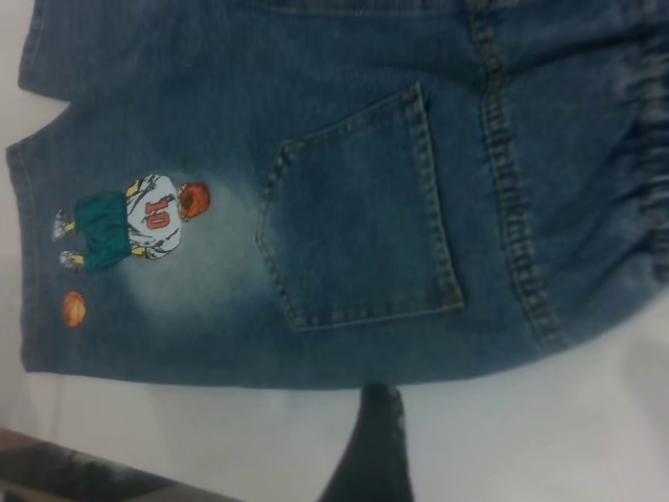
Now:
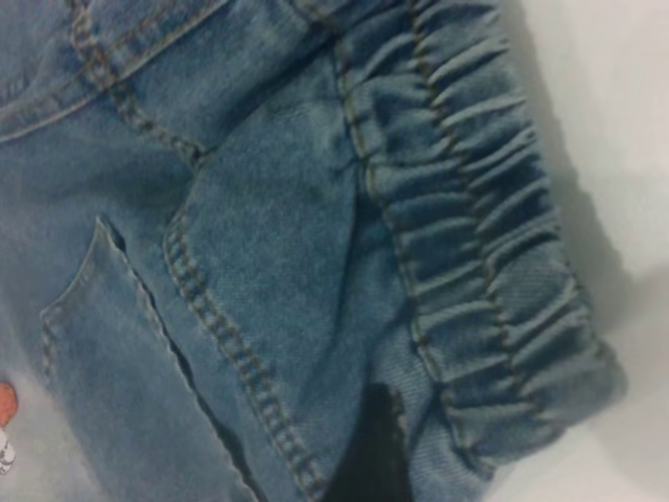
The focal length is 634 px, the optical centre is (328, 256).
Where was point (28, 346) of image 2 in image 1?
[256, 162]
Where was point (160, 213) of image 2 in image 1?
[465, 91]
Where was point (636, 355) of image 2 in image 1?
out of view
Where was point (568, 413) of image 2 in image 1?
out of view
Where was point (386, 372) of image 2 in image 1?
[606, 218]
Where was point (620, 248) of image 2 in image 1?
out of view
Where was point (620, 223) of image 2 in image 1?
out of view
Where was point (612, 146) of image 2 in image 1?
out of view
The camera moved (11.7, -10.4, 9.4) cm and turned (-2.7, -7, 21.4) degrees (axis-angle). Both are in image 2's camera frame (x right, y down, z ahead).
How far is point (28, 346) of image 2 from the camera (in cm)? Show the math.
Match in image 1: (256, 162)
Lens distortion: small
Corrected for the turn = (256, 162) rotated by (2.7, 7, -21.4) degrees = (297, 151)
Parallax in x = 297 - 28 = 269 px
Pixels from centre = 297 - 328 = -31 px
Depth = (focal length * move right - pixels from centre * move ahead) / parallax = (634 * 11.7 - (-31) * 9.4) / 269 = (7417.8 - (-291.4)) / 269 = 7709.2 / 269 = 28.7 cm
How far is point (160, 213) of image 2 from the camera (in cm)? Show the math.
Match in image 1: (465, 91)
Lens distortion: small
Corrected for the turn = (465, 91) rotated by (2.7, 7, -21.4) degrees = (470, -1)
Parallax in x = 470 - 160 = 310 px
Pixels from centre = 470 - 328 = 142 px
Depth = (focal length * move right - pixels from centre * move ahead) / parallax = (634 * 11.7 - 142 * 9.4) / 310 = (7417.8 - 1334.8) / 310 = 6083 / 310 = 19.6 cm
